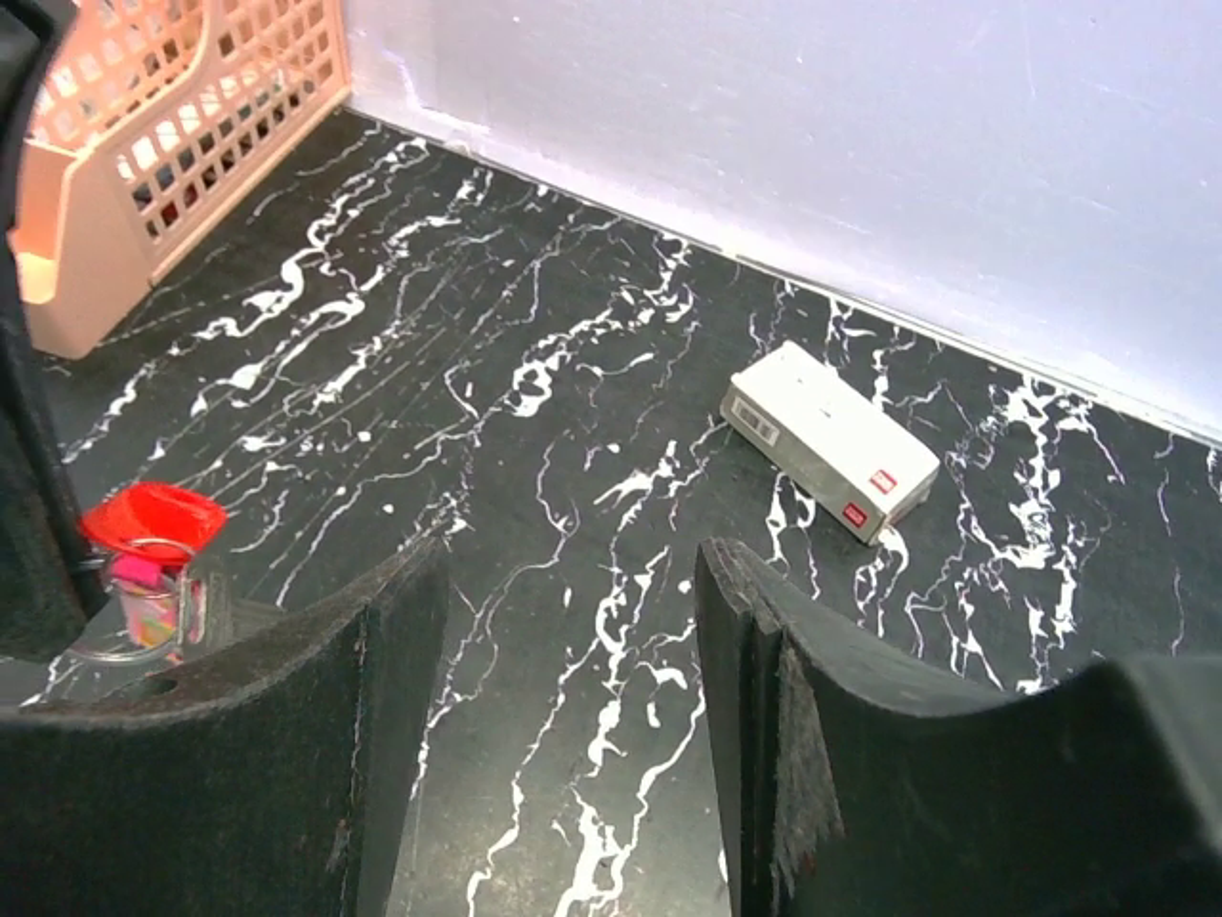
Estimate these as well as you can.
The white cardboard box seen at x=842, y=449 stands 0.04 metres high.
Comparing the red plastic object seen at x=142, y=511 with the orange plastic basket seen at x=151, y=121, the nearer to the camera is the red plastic object.
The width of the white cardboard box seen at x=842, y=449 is 0.06 metres.
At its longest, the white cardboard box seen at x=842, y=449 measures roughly 0.12 metres.
